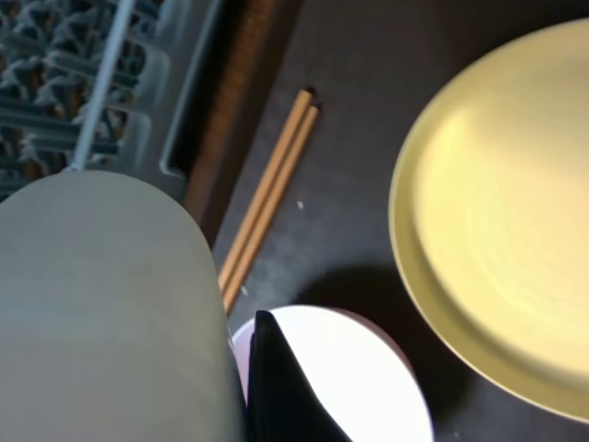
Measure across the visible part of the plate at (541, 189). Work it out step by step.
Physical span ≈ 18.1 cm
Edges: (541, 32), (541, 405)
Apparent span = 405 - 32 = 373 px
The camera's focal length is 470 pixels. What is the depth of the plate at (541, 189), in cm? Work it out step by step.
Depth = focal length * physical span / apparent span = 470 * 18.1 / 373 = 22.8 cm
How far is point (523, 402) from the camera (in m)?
0.240
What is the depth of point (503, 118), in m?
0.245
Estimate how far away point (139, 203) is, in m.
0.105
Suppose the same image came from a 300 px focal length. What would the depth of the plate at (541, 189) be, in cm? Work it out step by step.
Depth = focal length * physical span / apparent span = 300 * 18.1 / 373 = 14.6 cm
